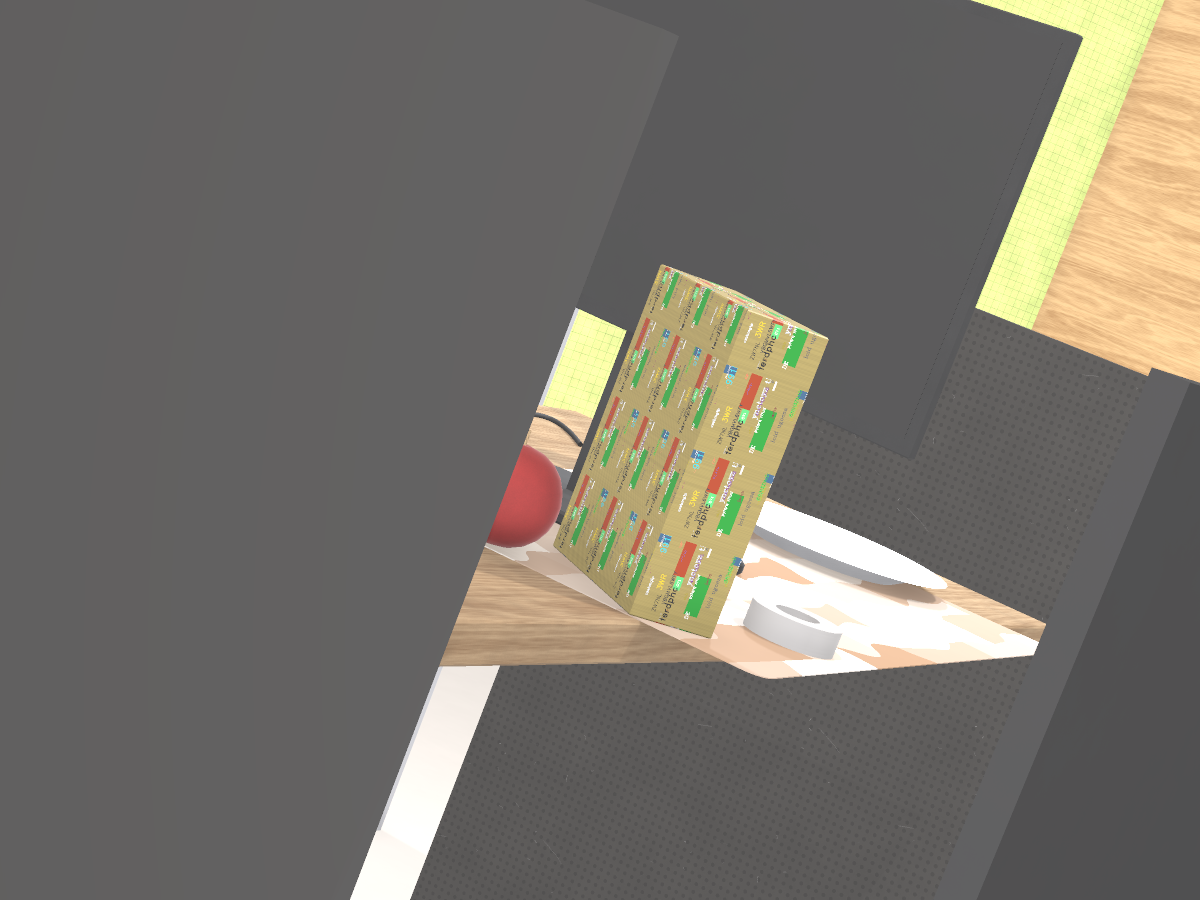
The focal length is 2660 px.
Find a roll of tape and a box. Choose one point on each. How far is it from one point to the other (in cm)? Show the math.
Roll of tape: pixel (792, 627), depth ≈ 177.8 cm
Box: pixel (688, 450), depth ≈ 167.5 cm
Gap across the image ≈ 13.9 cm
Depth gap = 177.8 - 167.5 = 10.3 cm
Distance = sqrt(gap across the image^2 + depth gap^2) = sqrt(13.9^2 + 10.3^2) = 17.3 cm
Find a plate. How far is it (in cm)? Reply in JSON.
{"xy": [839, 549], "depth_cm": 233.8}
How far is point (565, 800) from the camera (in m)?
2.704
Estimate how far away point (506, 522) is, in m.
1.711
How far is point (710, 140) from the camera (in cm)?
198.5
